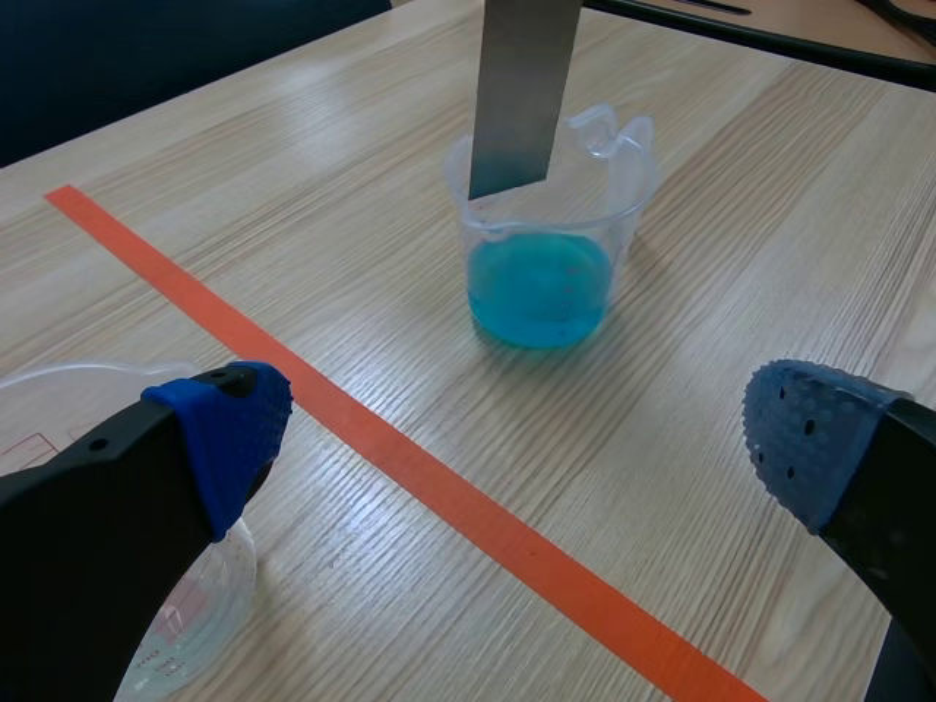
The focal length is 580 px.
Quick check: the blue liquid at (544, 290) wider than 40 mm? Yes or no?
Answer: Yes.
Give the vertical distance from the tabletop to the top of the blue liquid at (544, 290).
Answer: Approx. 71 mm.
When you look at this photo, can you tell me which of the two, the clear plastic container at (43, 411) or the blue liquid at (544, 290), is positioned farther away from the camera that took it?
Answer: The blue liquid.
